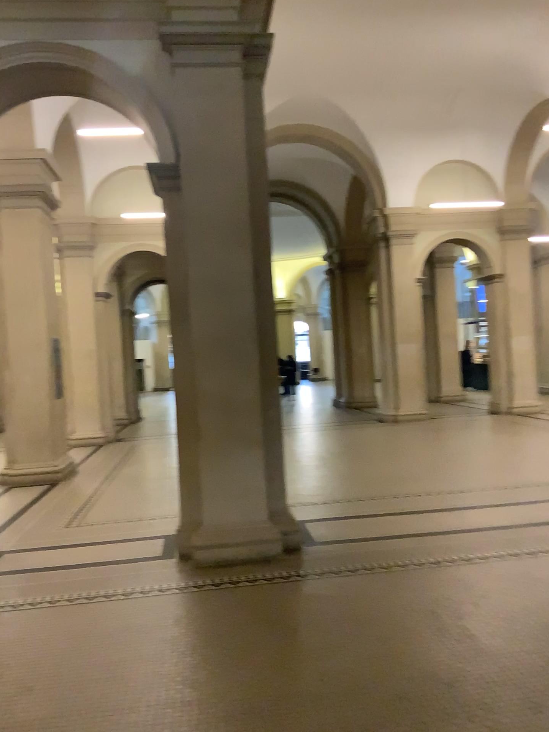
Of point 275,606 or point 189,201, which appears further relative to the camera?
point 189,201

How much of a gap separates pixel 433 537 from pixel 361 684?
2.16 meters

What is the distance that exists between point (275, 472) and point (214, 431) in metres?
0.59

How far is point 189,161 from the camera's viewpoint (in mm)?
4856

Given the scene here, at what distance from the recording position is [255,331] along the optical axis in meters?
4.84

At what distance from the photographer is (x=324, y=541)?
4.99m

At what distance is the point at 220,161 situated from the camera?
4.86m

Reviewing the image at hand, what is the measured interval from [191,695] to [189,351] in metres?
2.60

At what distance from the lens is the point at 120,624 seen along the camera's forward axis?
372cm

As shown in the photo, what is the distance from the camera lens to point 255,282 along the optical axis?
4819 millimetres

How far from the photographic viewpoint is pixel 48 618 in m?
3.85

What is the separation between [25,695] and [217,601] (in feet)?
4.38

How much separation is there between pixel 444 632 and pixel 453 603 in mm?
392

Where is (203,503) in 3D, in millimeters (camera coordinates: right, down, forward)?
(-566, 1094, 4870)

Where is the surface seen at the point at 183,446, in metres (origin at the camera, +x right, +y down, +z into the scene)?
(-0.74, 0.65, 4.94)

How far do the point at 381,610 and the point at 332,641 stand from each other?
0.48m

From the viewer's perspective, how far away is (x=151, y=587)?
4.29 metres

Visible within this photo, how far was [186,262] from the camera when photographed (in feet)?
15.8

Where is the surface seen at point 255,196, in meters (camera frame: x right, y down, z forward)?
(-0.15, -1.36, 4.84)
